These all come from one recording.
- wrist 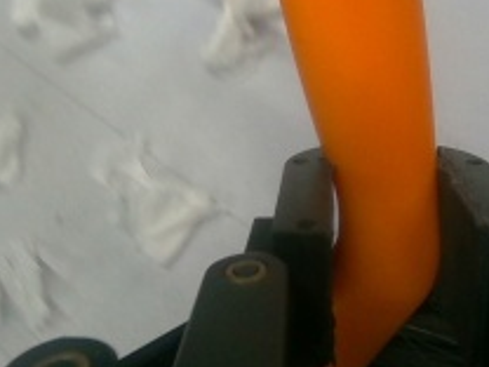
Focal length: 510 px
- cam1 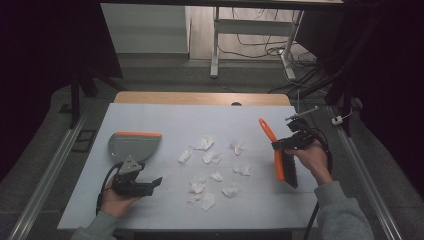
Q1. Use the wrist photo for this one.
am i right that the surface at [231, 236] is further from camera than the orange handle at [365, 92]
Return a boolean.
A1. True

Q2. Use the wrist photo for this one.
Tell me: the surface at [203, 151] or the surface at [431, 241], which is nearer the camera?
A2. The surface at [431, 241]

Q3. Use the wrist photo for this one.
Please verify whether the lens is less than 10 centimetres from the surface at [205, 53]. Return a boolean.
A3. False

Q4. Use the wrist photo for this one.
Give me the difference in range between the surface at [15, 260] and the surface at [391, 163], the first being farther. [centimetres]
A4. 16.2 centimetres

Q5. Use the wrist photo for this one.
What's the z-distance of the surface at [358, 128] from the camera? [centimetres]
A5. 8.8 centimetres

